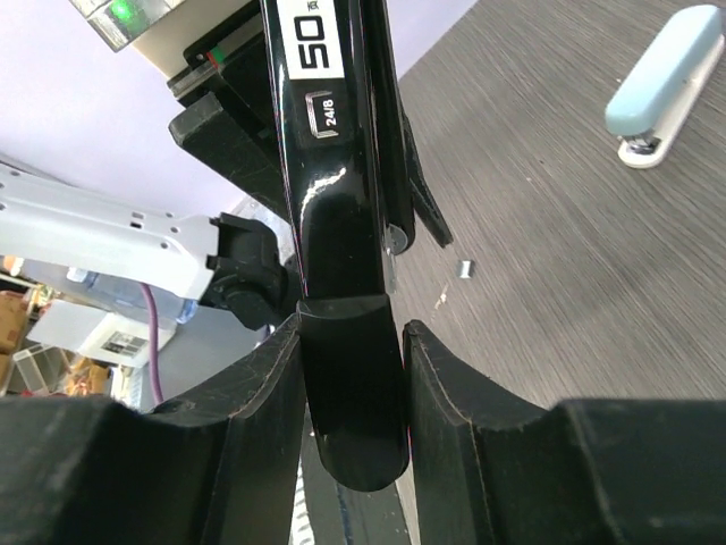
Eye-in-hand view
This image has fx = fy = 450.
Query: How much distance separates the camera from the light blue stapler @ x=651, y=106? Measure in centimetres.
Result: 27.5 centimeters.
